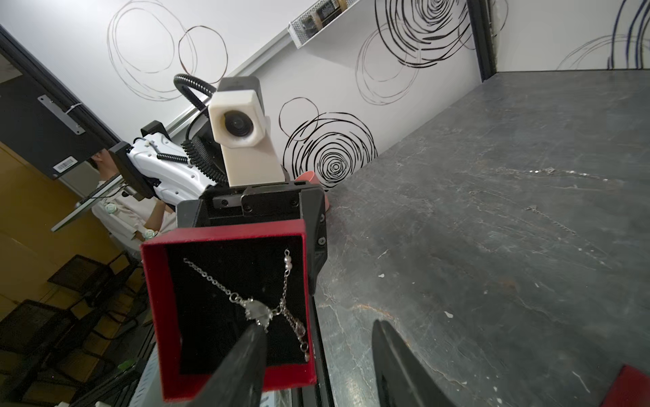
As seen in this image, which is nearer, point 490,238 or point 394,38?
point 490,238

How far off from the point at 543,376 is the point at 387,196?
367 millimetres

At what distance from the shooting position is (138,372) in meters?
0.577

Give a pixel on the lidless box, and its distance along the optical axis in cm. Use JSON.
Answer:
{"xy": [151, 289], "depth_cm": 11.1}

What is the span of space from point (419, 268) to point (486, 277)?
0.089 metres

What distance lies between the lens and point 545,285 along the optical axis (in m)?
0.267

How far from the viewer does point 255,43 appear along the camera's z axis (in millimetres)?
584

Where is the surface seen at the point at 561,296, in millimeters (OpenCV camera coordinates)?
(272, 97, 253)

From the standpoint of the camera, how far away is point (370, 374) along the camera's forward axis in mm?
302

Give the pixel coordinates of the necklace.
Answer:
(258, 312)

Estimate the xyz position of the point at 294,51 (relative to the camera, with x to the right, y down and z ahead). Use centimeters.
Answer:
(-6.5, -38.1, 61.5)

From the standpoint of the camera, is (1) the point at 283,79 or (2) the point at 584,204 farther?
(1) the point at 283,79

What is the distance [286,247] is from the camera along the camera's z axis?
5.08 inches

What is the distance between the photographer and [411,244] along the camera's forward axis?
411mm

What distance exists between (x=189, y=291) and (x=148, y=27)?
68.3 centimetres

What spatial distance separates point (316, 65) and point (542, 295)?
649mm

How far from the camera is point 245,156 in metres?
0.188

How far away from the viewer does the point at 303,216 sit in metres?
0.167

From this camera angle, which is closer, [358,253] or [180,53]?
[358,253]
